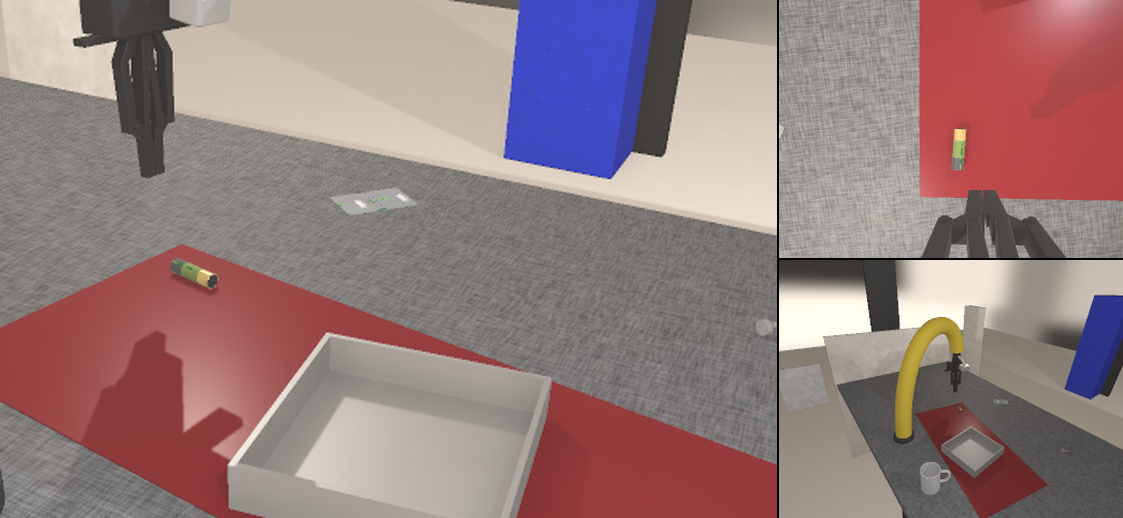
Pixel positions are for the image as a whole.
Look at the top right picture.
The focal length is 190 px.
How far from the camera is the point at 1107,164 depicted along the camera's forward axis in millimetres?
229

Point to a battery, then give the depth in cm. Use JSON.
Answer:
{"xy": [958, 149], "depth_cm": 23.0}

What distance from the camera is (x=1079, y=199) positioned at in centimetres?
23.1

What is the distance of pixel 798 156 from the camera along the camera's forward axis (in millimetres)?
263

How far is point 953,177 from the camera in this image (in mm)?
245

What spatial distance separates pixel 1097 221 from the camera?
229 millimetres

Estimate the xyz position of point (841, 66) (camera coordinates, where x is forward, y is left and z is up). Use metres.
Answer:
(0.259, 0.130, 0.072)

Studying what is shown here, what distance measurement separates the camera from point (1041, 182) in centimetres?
23.5

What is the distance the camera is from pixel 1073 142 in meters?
0.233

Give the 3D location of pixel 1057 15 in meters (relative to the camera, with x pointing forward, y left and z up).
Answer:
(0.237, -0.130, 0.133)

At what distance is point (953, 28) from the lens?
247 mm
